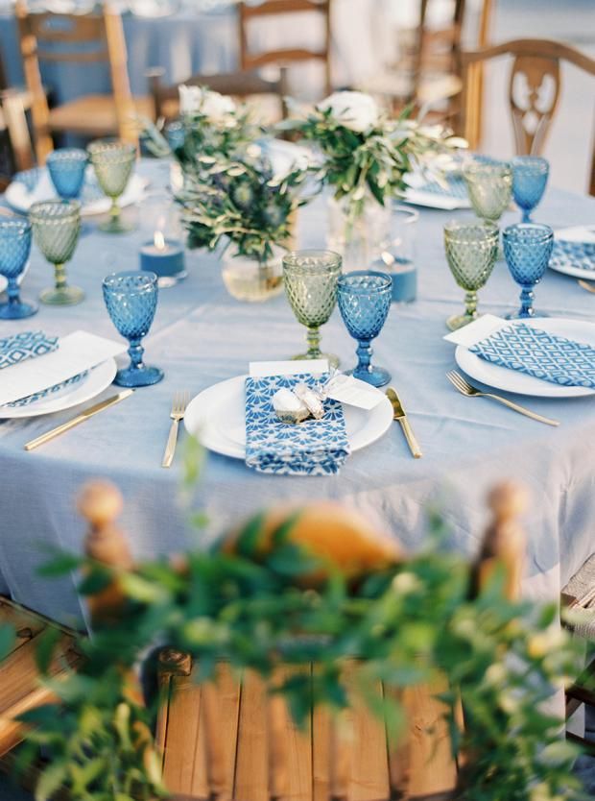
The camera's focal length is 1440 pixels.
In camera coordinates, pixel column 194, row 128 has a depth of 2.42 m.
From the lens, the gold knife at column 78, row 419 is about 1.89 m away.
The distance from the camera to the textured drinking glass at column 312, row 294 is 1.98 m.
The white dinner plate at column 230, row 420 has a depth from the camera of 1.86 m.
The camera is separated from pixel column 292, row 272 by 1.98 m.
